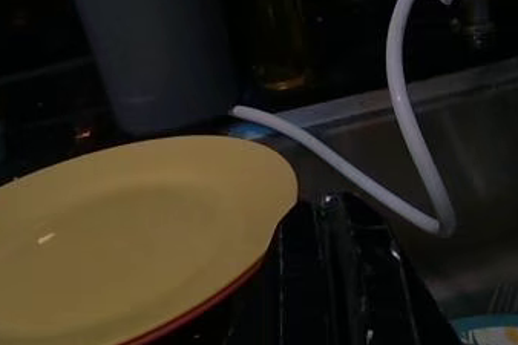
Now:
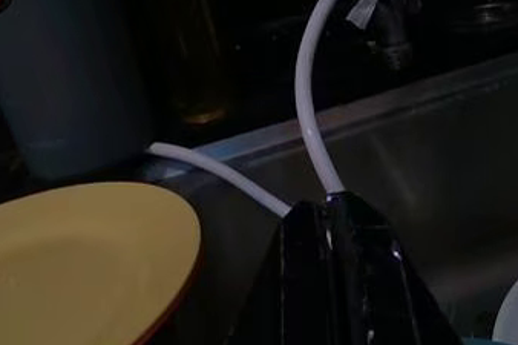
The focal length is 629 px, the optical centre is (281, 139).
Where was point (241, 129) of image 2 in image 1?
[321, 98]
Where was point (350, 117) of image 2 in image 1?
[429, 92]
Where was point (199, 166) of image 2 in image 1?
[280, 131]
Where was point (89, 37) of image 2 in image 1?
out of view
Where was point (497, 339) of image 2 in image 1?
out of view
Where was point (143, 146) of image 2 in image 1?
[226, 108]
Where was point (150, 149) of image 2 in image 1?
[233, 111]
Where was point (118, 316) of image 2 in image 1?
[218, 254]
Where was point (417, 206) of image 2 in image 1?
[491, 185]
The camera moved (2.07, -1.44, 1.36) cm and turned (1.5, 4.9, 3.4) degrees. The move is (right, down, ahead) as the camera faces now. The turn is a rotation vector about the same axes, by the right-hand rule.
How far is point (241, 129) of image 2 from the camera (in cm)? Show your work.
Match in image 1: (321, 98)
Lens distortion: small
With the camera's turn undone = (321, 98) rotated by (-1.5, -4.9, -3.4) degrees = (265, 114)
Disparity in x = 265 − 241 = 24 px
Pixels from centre = 265 − 281 = -16 px
Depth = (focal length × move right − pixels from centre × move ahead) ÷ disparity = (629 × 2.07 − (-16) × 1.36) ÷ 24 = (1302.03 − (-21.76)) ÷ 24 = 1323.79 ÷ 24 = 55.2 cm
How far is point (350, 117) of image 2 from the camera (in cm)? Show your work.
Match in image 1: (429, 92)
Lens distortion: small
With the camera's turn undone = (429, 92) rotated by (-1.5, -4.9, -3.4) degrees = (371, 102)
Disparity in x = 371 − 350 = 21 px
Pixels from centre = 371 − 281 = 90 px
Depth = (focal length × move right − pixels from centre × move ahead) ÷ disparity = (629 × 2.07 − 90 × 1.36) ÷ 21 = (1302.03 − 122.4) ÷ 21 = 1179.63 ÷ 21 = 56.2 cm
